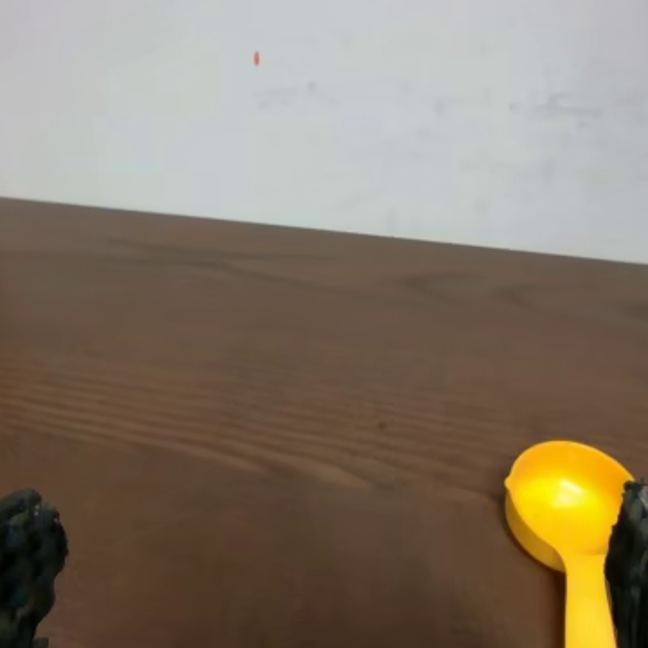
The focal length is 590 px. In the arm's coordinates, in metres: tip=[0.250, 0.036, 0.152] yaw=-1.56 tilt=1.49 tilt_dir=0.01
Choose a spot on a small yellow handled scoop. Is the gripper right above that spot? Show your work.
Small yellow handled scoop: at (566, 508)
Going straight down, the gripper lands: below the image
Offset right in the image ≈ 0.127 m
Offset up in the image ≈ 0.152 m
Image right, in the arm's axes = (cos(yaw), sin(yaw)) = (cos(-1.56), sin(-1.56)) = (0.011, -1.000)
Image up, in the arm's axes = (-sin(yaw), cos(yaw)) = (1.000, 0.011)
Move = offset right · image right + offset up · image up = 0.127 · (0.011, -1.000) + 0.152 · (1.000, 0.011) = (0.153, -0.125) m
Target = tip + move = (0.250, 0.036) + (0.153, -0.125) = (0.403, -0.089) m
Length of the move = √(0.153² + (-0.125)²) = 0.198 m
Lined up (within 0.02 m)? 0.198 ≥ 0.02, so no
